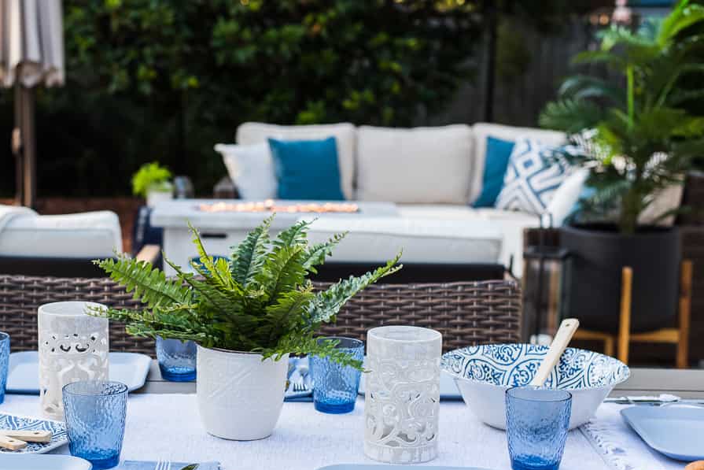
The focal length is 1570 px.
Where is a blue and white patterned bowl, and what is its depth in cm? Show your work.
Pixel: (521, 368)
Opposite edges: (441, 368), (624, 379)
Apparent size = sqrt((624 - 441)**2 + (379 - 368)**2) = 183 px
Actual size ~ 26.1 cm
Distance = focal length * actual size / apparent size = 1570 * 26.1 / 183 = 223.9 cm
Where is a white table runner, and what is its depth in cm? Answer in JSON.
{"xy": [259, 456], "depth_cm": 198.1}
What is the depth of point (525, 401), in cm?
190.0
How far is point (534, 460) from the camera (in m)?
1.91
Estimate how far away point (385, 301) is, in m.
2.58
